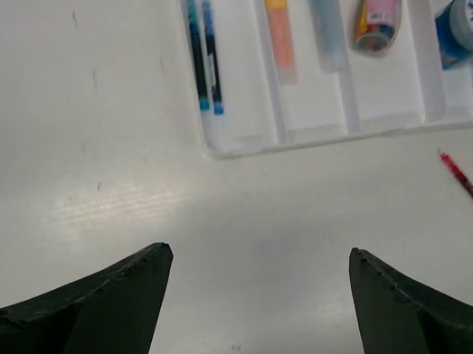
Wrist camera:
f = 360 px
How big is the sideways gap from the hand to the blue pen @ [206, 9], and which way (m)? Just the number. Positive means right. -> -0.063
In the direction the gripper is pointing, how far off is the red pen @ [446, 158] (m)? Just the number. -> 0.239
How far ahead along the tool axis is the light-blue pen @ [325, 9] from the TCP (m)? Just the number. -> 0.315
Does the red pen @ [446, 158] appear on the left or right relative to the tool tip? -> right
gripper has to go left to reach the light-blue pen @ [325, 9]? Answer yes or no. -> no
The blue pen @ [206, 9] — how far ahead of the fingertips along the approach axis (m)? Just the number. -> 0.301
